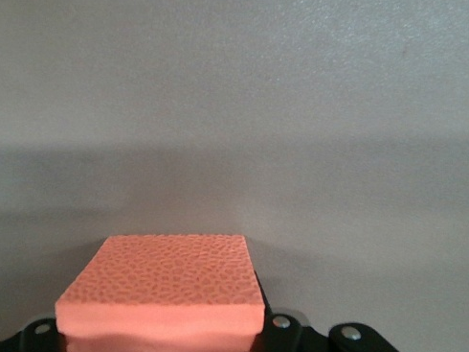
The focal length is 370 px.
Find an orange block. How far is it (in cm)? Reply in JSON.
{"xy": [160, 308], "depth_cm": 10.1}
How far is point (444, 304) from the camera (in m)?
0.160
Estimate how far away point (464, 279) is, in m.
0.158
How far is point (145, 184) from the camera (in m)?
0.158
